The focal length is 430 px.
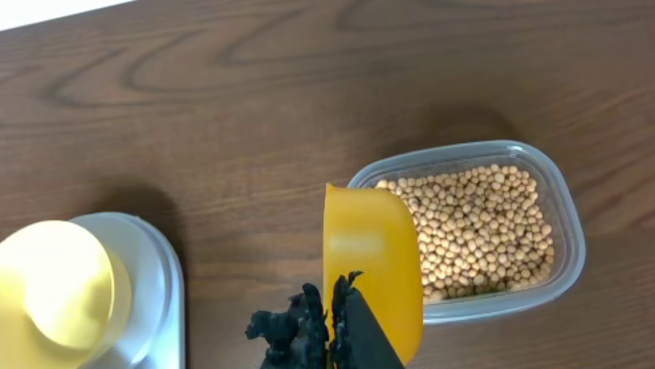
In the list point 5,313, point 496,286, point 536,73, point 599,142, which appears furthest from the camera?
point 536,73

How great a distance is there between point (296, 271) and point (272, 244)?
0.106ft

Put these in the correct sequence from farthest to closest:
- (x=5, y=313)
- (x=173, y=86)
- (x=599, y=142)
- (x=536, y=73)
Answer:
(x=173, y=86) → (x=536, y=73) → (x=599, y=142) → (x=5, y=313)

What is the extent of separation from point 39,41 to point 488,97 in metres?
0.504

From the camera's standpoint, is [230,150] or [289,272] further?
[230,150]

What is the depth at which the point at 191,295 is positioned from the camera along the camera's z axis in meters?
0.380

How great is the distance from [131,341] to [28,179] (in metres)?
0.224

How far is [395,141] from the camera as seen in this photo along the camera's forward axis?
404 mm

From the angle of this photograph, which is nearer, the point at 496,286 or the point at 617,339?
the point at 496,286

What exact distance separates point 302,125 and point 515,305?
9.44 inches

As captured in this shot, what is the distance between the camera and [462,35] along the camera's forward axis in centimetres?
43.1

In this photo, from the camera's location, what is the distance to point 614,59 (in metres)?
0.406

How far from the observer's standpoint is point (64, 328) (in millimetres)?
343

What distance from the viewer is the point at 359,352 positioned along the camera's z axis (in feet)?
0.229

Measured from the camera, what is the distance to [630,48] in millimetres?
408

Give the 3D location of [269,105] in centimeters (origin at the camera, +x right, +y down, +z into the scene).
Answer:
(-5.8, -7.9, 42.9)

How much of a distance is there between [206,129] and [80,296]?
0.187 metres

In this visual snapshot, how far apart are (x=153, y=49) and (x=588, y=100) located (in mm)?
443

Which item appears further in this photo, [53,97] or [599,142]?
[53,97]

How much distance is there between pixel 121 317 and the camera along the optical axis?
0.319 m

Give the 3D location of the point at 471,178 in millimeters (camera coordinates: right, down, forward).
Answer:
(110, -5, 333)

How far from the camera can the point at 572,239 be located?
0.968 feet

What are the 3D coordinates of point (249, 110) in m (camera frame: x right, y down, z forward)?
(-0.078, -0.074, 0.430)
